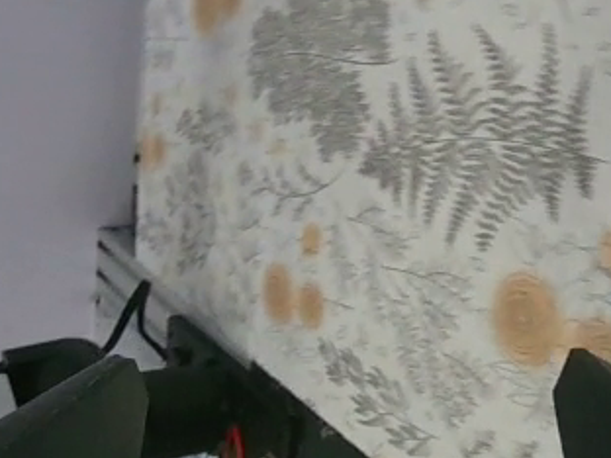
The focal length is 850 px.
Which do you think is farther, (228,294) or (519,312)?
(228,294)

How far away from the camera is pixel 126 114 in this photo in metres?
0.83

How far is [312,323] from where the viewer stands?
0.50 meters

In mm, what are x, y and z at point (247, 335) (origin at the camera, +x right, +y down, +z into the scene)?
(-39, 73, 578)

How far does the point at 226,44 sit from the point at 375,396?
0.885 ft

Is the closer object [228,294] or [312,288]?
[312,288]

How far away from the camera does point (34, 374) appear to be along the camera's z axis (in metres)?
0.52

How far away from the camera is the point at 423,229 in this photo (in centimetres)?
40.7

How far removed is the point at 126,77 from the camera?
82.6 centimetres

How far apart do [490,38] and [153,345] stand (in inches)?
15.88

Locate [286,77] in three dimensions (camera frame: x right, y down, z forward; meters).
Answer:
(-0.011, -0.091, 0.515)

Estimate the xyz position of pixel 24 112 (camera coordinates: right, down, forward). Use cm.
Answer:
(-25.4, -10.5, 78.9)

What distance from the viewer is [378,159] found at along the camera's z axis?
43.5cm

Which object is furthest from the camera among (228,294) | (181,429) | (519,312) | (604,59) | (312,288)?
(228,294)

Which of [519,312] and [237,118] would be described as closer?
[519,312]

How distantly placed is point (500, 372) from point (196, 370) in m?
0.28

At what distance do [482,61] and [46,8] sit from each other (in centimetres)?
52.4

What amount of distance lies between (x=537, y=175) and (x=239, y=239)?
277 millimetres

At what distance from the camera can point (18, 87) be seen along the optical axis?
780 mm

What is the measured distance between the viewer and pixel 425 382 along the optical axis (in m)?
0.41

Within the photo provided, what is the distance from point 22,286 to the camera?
0.83 metres

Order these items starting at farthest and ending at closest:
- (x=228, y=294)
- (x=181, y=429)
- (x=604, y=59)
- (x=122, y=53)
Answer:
(x=122, y=53), (x=228, y=294), (x=181, y=429), (x=604, y=59)

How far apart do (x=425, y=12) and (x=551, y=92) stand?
0.09 meters
